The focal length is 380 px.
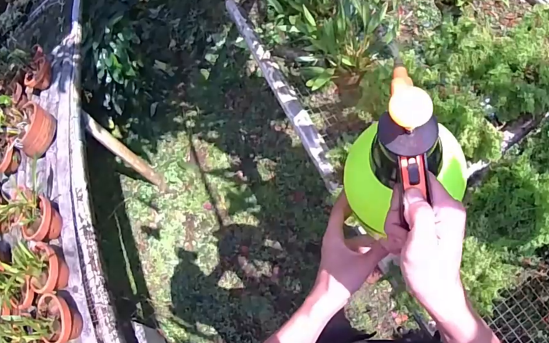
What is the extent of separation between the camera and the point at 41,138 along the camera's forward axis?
1.17 meters

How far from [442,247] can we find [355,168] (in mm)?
158

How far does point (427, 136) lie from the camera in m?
0.29

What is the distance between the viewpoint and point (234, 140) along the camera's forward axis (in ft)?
6.21

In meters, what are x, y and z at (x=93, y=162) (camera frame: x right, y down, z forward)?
(-1.115, -0.013, 2.143)

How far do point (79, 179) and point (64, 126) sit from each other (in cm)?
24.2

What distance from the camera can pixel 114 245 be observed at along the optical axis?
1.85m

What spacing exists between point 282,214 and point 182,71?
3.677 ft

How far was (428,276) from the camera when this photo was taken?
28.7 cm

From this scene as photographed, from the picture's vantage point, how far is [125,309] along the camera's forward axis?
1473 millimetres

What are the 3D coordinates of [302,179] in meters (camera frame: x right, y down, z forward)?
(0.124, 0.035, 1.701)

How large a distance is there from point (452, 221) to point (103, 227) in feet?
6.59

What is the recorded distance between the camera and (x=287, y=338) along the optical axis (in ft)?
1.43

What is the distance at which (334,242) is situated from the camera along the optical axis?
0.47 meters

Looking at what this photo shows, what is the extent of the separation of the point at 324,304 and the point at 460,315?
180 mm

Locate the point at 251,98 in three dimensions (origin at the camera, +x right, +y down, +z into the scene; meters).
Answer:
(-0.125, -0.380, 1.965)

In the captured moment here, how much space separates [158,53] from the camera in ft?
7.34

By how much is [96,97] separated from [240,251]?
4.013ft
